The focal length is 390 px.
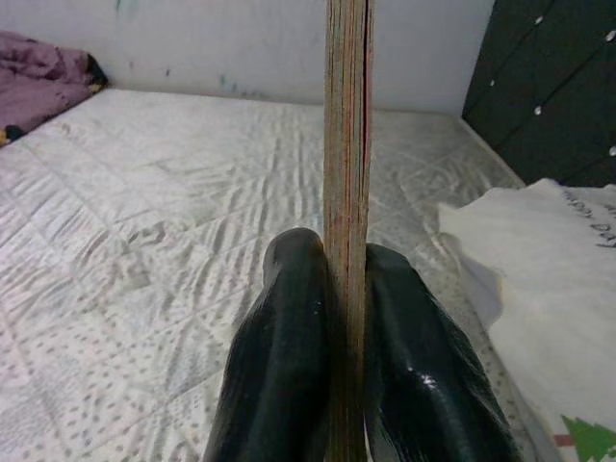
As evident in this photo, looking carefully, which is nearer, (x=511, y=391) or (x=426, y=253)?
(x=511, y=391)

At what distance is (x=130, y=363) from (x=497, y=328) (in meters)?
0.470

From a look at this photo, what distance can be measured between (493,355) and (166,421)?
1.438ft

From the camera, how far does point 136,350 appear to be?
504mm

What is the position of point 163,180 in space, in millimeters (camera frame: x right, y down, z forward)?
(-321, -108, 864)

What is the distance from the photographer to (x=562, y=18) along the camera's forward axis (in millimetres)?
881

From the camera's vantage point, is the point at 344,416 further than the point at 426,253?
No

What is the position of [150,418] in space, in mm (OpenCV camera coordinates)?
(-176, 211, 435)

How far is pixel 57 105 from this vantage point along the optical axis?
1120mm

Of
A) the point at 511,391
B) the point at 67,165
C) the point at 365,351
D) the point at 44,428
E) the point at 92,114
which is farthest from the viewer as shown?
the point at 92,114

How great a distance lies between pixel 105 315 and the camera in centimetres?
54.8

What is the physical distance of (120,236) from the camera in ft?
2.272

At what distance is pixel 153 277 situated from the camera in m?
0.615

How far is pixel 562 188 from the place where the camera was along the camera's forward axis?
2.131 ft

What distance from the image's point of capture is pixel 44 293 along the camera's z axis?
57.4cm

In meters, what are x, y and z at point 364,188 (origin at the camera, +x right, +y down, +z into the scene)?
(0.011, -0.009, 0.081)

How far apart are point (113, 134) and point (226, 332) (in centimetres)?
75.7

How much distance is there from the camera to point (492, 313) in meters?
0.530

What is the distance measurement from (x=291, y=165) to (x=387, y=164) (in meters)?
0.254

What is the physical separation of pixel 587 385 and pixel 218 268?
50.8 centimetres

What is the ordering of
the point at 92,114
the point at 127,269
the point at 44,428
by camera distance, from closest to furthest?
the point at 44,428
the point at 127,269
the point at 92,114

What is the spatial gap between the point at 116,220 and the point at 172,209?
10.2 cm

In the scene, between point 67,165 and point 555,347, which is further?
point 67,165
